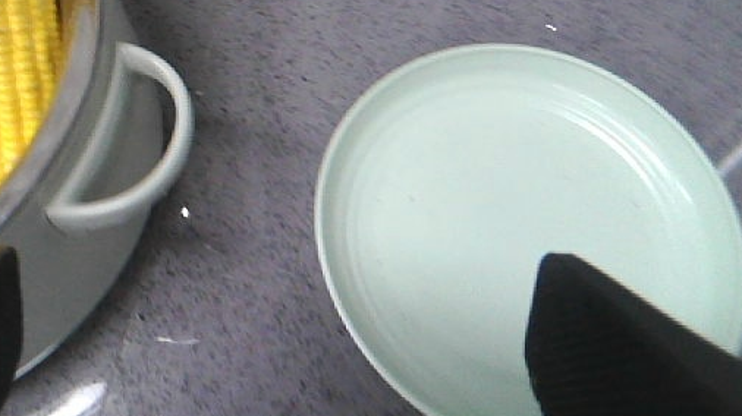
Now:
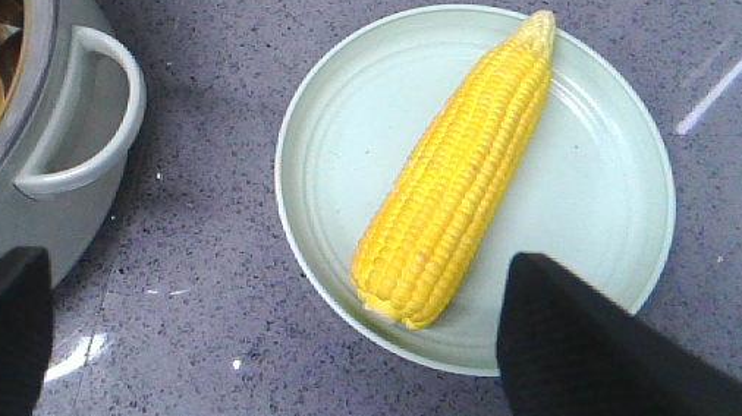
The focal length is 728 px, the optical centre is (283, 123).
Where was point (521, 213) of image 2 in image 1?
hidden
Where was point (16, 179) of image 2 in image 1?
[49, 209]
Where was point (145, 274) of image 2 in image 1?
[168, 322]
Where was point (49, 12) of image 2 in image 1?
[93, 27]
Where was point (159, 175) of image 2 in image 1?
[186, 212]
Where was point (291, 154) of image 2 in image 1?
[331, 196]
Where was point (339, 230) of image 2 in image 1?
[382, 282]
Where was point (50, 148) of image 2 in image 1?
[87, 177]
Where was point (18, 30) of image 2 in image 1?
hidden
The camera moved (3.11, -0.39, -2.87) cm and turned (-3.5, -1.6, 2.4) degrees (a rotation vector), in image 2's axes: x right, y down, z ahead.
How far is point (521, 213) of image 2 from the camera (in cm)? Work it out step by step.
In image 1: hidden, so can't triangulate
Depth ≈ 38.8 cm
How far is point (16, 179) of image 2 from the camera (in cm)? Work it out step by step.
In image 1: (49, 209)
Lens distortion: small
Corrected for the turn = (49, 209) rotated by (3.5, 1.6, -2.4) degrees = (75, 173)
Disparity in x = 75 - 16 = 59 px
Pixels from centre = 75 - 283 = -208 px
Depth = (focal length · move right - pixels from centre · move ahead) / disparity = (728 · 3.11 - (-208) · (-2.87)) / 59 = (2264.08 - 596.96) / 59 = 1667.12 / 59 = 28.3 cm
